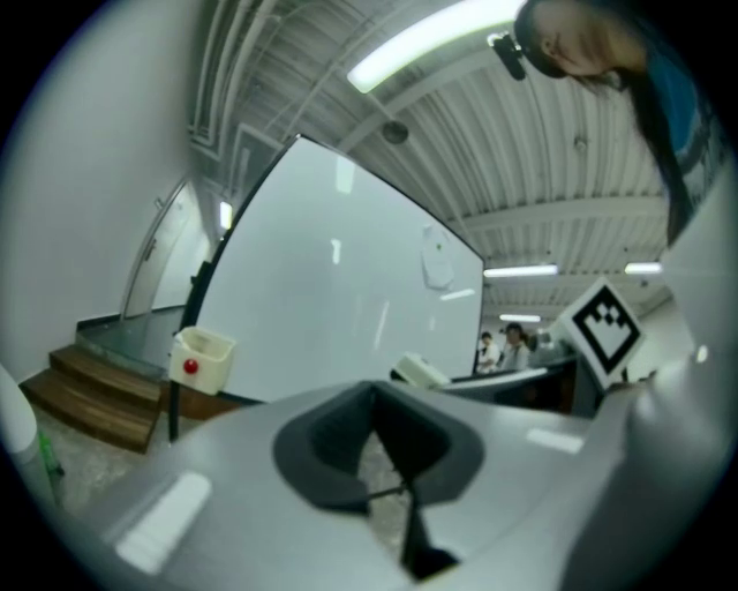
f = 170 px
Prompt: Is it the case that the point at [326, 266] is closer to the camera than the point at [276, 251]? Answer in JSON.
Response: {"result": false}

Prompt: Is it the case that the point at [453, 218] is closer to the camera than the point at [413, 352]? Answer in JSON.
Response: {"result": false}

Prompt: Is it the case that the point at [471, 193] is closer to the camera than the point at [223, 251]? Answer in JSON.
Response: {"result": false}

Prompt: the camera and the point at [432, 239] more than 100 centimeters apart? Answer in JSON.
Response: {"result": false}

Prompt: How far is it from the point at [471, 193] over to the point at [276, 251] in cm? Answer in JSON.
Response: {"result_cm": 221.9}

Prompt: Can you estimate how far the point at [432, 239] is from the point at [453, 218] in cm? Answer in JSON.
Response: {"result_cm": 189.5}

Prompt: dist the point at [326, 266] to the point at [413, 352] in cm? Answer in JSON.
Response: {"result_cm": 45.5}

